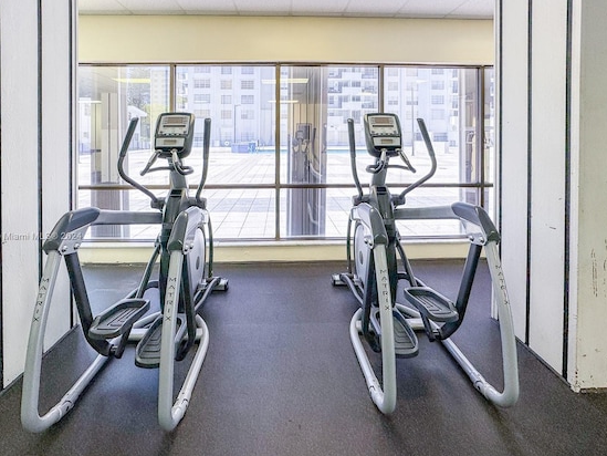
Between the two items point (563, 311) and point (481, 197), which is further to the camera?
point (481, 197)

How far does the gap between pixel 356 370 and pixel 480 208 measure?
1160 mm

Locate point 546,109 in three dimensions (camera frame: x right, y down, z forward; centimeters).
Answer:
(143, -70, 264)

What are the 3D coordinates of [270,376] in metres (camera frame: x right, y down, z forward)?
(-0.19, 0.86, 2.53)

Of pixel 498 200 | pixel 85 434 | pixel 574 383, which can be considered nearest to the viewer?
pixel 85 434

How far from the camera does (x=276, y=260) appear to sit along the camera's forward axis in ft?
17.5

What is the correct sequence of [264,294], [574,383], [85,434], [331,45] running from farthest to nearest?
[331,45] > [264,294] > [574,383] > [85,434]

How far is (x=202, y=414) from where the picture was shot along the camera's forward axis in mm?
2117

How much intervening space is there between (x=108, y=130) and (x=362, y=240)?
11.9ft

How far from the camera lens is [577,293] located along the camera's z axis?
2346 millimetres

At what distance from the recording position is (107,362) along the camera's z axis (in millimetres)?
2648

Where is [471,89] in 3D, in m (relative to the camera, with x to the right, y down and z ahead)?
(2.09, -1.73, 5.58)

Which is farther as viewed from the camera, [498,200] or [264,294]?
[264,294]

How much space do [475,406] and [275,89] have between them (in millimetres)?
4238

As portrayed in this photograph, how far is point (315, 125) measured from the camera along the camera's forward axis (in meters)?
5.48

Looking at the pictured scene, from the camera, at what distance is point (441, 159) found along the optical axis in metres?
5.75

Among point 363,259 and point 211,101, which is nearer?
point 363,259

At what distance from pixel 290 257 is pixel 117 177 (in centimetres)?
237

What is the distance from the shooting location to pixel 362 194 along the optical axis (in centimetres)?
340

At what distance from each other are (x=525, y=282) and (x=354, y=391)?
1378mm

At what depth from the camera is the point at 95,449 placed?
1826mm

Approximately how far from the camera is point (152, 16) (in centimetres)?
504

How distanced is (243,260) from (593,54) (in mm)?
3915
